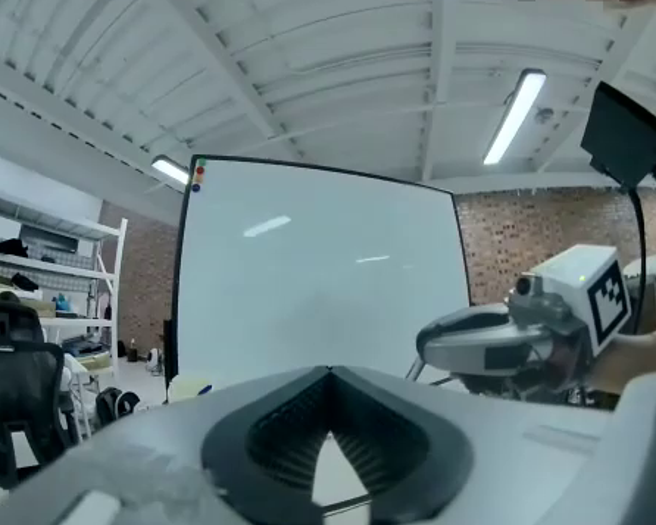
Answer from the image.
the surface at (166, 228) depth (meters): 3.738
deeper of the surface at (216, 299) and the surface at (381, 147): surface at (381, 147)
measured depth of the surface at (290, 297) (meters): 0.685
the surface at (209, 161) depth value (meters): 0.661
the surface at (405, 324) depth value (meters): 0.802
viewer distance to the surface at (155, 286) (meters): 3.598
